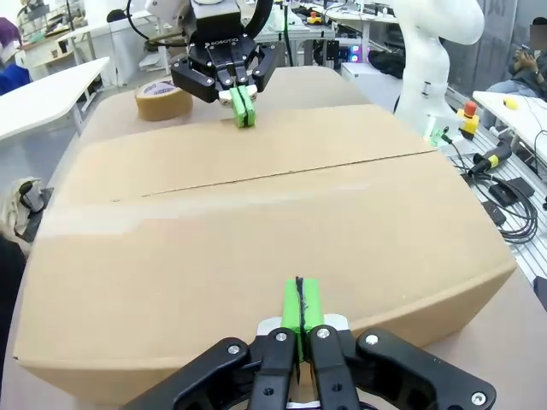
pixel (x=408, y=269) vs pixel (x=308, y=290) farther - pixel (x=408, y=269)
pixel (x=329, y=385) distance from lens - 77 millimetres
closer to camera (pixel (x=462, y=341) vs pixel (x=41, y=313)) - pixel (x=41, y=313)
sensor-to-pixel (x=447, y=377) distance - 72 millimetres
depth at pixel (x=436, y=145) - 688 millimetres
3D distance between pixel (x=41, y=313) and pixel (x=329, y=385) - 167 millimetres
